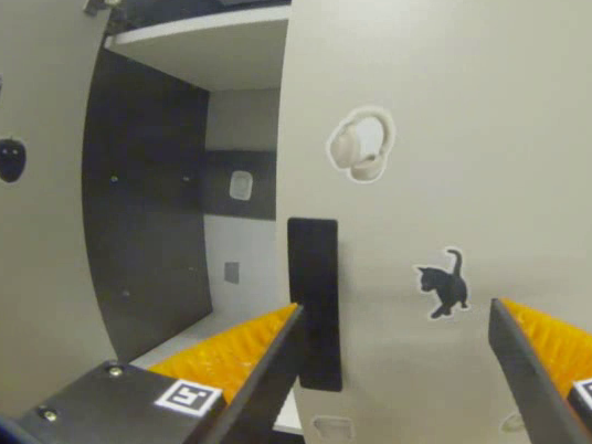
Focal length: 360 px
**Question:** Camera-to-spot at (x=460, y=373) range? Use cm. No need to be exact.
**Answer:** 23

**Question:** How far off is the spot at (x=409, y=305) from whoever took this picture? Use cm. No need to be exact.
**Answer:** 24

**Question:** Report the depth value at the spot at (x=463, y=172). Use cm. No need to be exact.
**Answer:** 21

**Question:** Is the spot at (x=473, y=328) more than 30 cm from where the picture was taken?
**Answer:** no

**Question:** What's the 3D distance the spot at (x=378, y=326) to the spot at (x=473, y=328)? Use cm. No need to be exact.
**Answer:** 7

**Question:** What's the depth of the spot at (x=392, y=61) in this frame? Use cm. No need to be exact.
**Answer:** 21

**Question:** Report the depth value at the spot at (x=378, y=326). Use cm. No need to be exact.
**Answer:** 25

**Question:** The spot at (x=463, y=172) and the spot at (x=409, y=305): distance? Use cm. No need to be exact.
**Answer:** 11

